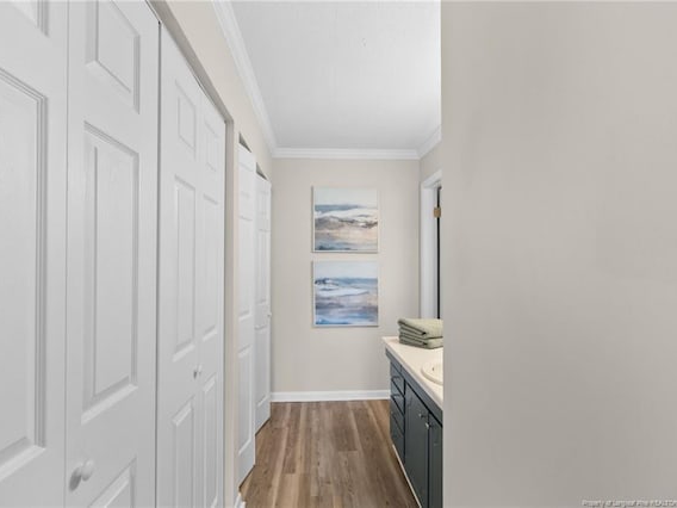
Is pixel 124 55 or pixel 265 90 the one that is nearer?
pixel 124 55

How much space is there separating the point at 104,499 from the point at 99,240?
23.2 inches

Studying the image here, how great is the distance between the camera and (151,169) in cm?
116

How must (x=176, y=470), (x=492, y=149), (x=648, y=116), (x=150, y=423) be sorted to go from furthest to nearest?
(x=176, y=470) → (x=150, y=423) → (x=492, y=149) → (x=648, y=116)

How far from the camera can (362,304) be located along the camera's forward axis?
415cm

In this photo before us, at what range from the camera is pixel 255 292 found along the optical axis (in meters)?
3.07

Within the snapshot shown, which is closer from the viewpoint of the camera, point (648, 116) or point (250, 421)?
point (648, 116)

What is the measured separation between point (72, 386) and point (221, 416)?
4.57 ft

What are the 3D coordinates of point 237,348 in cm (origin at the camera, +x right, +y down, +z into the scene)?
(-57, 54, 231)

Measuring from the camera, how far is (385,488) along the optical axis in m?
2.48

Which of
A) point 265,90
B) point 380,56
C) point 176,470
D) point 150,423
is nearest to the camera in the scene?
point 150,423

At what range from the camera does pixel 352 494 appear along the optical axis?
2415 mm

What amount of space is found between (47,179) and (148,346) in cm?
60

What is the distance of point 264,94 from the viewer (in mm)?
2797

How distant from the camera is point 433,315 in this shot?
410cm

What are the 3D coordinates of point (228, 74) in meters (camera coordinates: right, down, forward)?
(-0.55, -0.89, 2.01)

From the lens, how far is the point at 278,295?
161 inches

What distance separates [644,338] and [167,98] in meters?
1.33

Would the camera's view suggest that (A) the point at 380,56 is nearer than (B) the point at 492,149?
No

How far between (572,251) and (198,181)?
139cm

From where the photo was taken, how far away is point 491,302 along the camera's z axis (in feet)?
2.65

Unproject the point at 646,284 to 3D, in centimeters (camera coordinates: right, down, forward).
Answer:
(32, 3, 44)

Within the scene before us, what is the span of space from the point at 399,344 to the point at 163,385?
208cm
